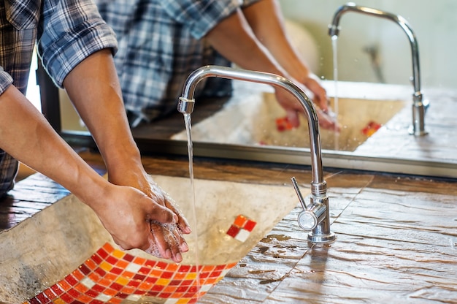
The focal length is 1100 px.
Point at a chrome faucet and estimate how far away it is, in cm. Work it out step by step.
Position in the image: (319, 185)
Edges: (217, 66), (333, 238)
Apparent size = sqrt((333 - 217)^2 + (238 - 66)^2) = 207 px
True size: about 33.0 cm
Distance from the camera = focal length * true size / apparent size = 1100 * 33.0 / 207 = 175.4 cm
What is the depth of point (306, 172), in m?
2.129
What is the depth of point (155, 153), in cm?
229.9
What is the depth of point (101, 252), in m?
2.047
